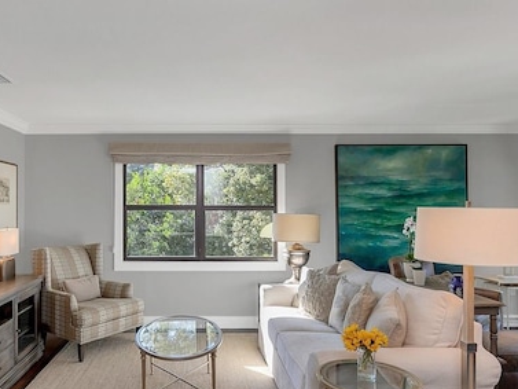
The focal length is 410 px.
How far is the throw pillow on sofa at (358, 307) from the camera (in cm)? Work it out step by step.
Opposite edges: (366, 283), (343, 331)
True size ≈ 35.7 cm
Size in pixels = sqrt((366 - 343)^2 + (331 - 283)^2) = 53 px
Depth = focal length * true size / size in pixels = 410 * 35.7 / 53 = 276.2 cm
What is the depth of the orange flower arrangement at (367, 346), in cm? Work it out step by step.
Opposite edges: (341, 341), (388, 341)
True size ≈ 22.9 cm
Size in pixels = 388 - 341 = 47 px
Depth = focal length * true size / size in pixels = 410 * 22.9 / 47 = 199.8 cm
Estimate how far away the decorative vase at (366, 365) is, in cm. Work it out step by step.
Opposite edges: (366, 349), (367, 382)
True size ≈ 16.7 cm
Size in pixels = sqrt((367 - 366)^2 + (382 - 349)^2) = 33 px
Depth = focal length * true size / size in pixels = 410 * 16.7 / 33 = 207.5 cm
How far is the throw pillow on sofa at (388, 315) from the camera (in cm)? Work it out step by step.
Opposite edges: (391, 290), (391, 347)
True size ≈ 33.5 cm
Size in pixels = 347 - 290 = 57 px
Depth = focal length * true size / size in pixels = 410 * 33.5 / 57 = 241.0 cm
